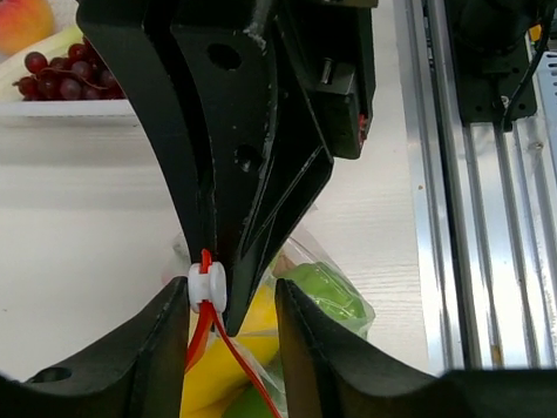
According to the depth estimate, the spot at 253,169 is 12.9 cm from the camera.
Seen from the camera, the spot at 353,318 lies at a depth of 27.4 cm.
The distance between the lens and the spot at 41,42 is 47.1 cm.
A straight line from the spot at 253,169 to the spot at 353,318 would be 17.1 cm long.
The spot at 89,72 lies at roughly 42.9 cm from the camera.
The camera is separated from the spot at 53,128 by 49.2 cm.
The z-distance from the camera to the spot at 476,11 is 45.1 cm.
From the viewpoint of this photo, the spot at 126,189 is 46.7 cm away.
